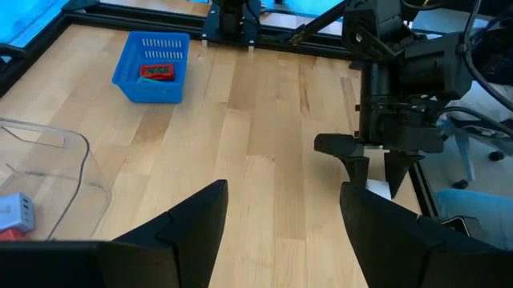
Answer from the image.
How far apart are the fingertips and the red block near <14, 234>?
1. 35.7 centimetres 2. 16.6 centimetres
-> 1
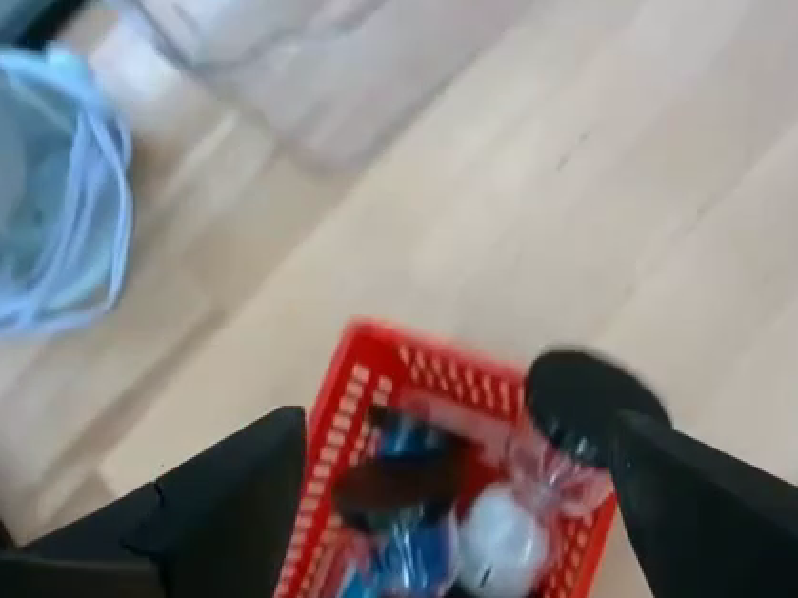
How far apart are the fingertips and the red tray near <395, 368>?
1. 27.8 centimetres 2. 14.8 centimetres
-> 2
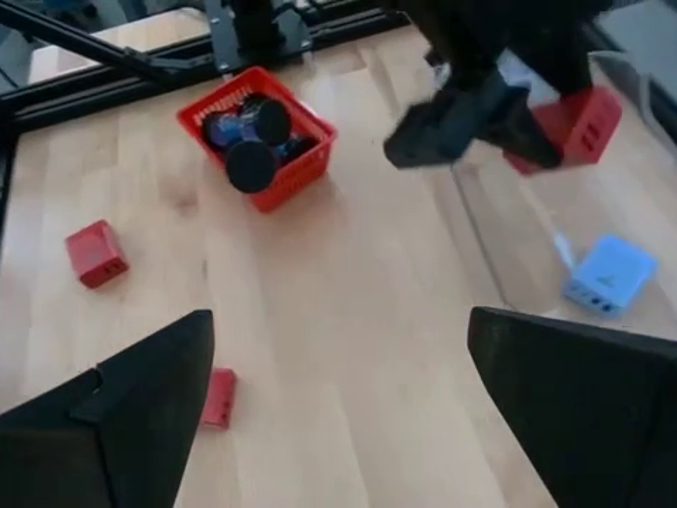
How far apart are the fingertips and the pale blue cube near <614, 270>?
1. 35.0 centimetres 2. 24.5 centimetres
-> 1
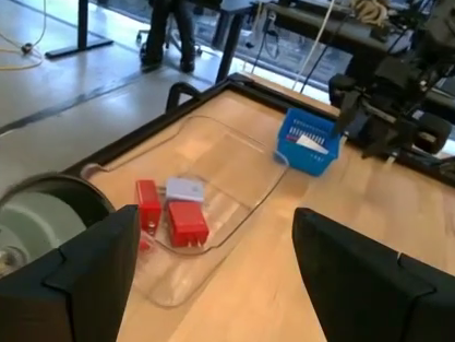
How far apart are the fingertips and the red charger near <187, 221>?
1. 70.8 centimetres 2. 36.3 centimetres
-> 2
